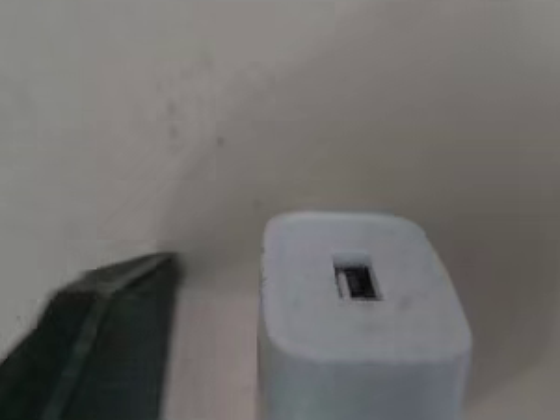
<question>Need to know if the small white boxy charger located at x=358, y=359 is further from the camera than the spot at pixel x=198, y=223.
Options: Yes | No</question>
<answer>No</answer>
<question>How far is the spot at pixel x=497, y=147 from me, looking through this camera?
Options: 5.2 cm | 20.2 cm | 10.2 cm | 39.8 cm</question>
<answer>10.2 cm</answer>
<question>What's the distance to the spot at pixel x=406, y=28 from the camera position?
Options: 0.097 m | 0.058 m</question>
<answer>0.097 m</answer>
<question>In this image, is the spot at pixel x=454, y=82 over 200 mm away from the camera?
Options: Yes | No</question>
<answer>No</answer>
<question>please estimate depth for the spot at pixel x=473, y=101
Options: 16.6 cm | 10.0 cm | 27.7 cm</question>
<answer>10.0 cm</answer>
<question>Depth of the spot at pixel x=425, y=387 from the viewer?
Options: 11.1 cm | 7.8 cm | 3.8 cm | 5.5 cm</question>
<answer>7.8 cm</answer>
